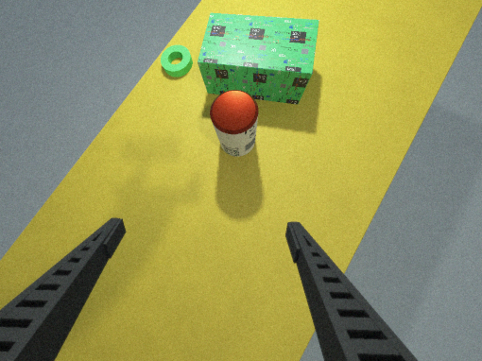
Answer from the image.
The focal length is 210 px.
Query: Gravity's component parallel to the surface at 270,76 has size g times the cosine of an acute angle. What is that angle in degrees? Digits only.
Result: 0
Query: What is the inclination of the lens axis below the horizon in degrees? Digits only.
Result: 81
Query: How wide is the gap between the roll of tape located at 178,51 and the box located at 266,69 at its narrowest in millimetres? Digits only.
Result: 48
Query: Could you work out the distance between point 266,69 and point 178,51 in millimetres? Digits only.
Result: 216
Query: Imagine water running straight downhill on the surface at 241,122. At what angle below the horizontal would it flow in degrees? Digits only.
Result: 1
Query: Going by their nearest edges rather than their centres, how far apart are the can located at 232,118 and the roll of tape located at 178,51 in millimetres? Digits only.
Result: 154
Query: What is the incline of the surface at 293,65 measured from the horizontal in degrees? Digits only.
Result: 0
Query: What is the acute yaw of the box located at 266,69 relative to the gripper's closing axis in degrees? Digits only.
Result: 11
